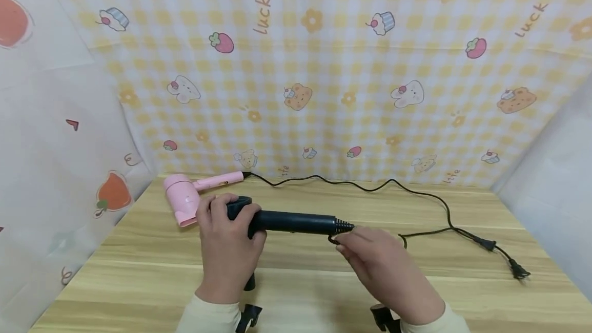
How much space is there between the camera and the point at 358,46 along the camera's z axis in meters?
0.459

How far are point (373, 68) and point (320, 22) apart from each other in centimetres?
14.6

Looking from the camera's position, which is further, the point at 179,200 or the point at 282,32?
the point at 179,200

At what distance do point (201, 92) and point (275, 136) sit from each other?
20.6cm

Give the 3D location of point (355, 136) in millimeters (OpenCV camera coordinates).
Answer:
(153, -87, 606)

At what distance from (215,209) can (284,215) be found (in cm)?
10.3

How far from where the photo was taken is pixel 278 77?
50.8 centimetres

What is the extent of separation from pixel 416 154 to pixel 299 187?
0.335m

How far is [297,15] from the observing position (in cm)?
42.4

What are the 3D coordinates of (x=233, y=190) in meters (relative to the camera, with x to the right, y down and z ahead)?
(-0.175, 0.075, 0.678)

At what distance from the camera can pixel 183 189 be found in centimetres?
58.6

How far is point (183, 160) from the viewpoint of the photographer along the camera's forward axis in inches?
27.47

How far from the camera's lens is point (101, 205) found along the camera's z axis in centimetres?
53.1

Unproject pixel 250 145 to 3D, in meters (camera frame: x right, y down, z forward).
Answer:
(-0.122, -0.064, 0.644)

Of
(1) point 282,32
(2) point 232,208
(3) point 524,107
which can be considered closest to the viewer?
(2) point 232,208

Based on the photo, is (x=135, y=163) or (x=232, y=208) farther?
(x=135, y=163)

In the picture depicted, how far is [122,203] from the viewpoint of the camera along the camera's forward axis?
1.947 ft

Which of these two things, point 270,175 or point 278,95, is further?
point 270,175

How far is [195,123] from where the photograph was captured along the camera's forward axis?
0.607m

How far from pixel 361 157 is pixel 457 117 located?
0.824ft

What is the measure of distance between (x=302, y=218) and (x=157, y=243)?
14.44 inches

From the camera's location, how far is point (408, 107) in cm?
54.4

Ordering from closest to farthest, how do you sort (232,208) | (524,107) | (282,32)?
1. (232,208)
2. (282,32)
3. (524,107)
